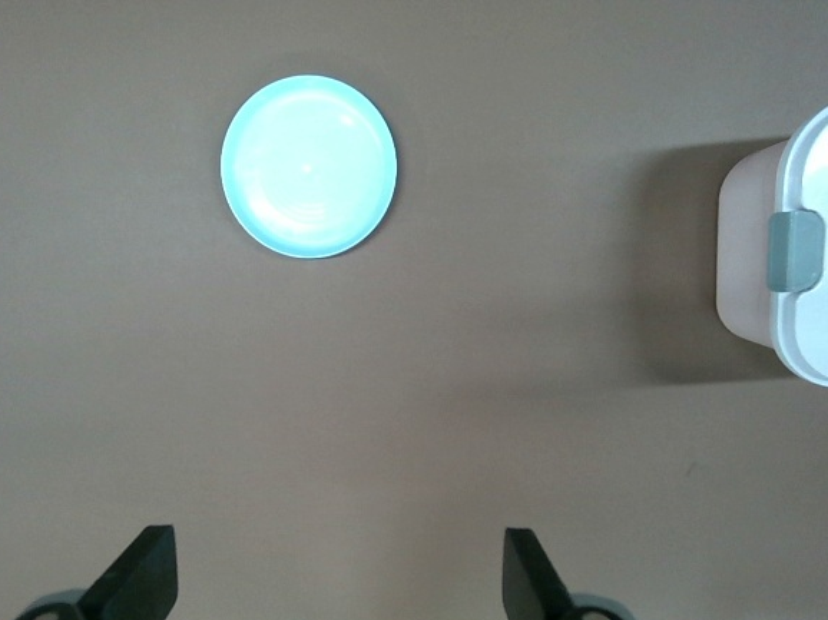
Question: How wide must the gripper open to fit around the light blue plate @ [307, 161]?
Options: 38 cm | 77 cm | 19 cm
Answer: 19 cm

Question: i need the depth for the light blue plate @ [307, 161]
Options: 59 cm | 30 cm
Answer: 59 cm

